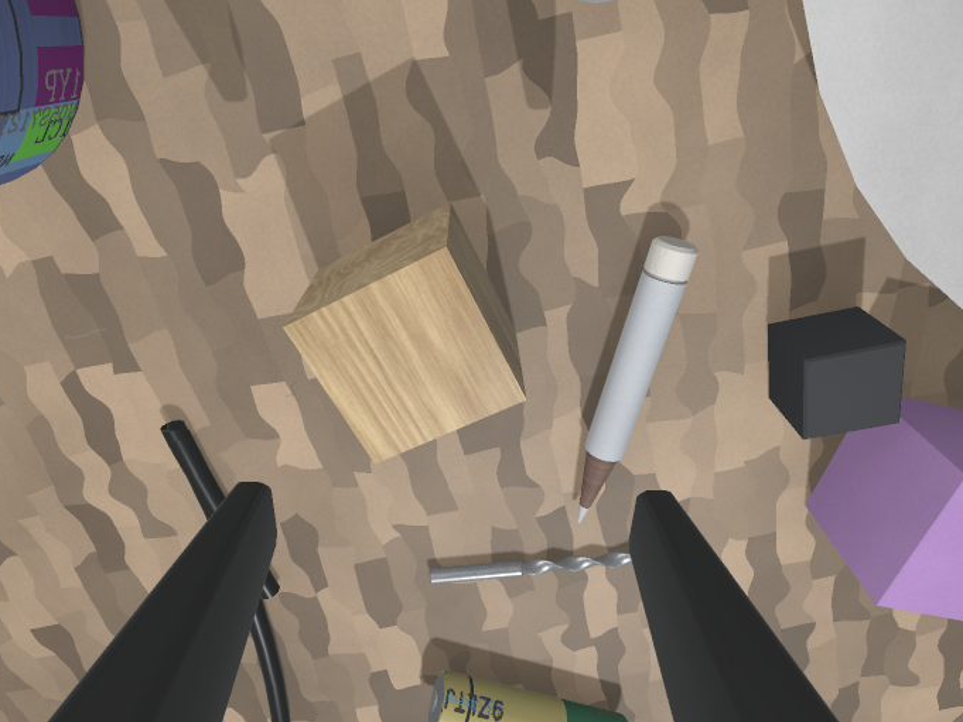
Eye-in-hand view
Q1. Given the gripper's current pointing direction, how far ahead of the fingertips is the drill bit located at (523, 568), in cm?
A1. ~7.1 cm

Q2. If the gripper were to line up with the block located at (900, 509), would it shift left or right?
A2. right

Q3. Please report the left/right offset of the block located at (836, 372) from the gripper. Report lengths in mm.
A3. right 91 mm

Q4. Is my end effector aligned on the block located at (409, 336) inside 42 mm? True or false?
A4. true

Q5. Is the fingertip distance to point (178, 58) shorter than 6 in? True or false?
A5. true

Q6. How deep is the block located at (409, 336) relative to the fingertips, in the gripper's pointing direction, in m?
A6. ~0.039 m

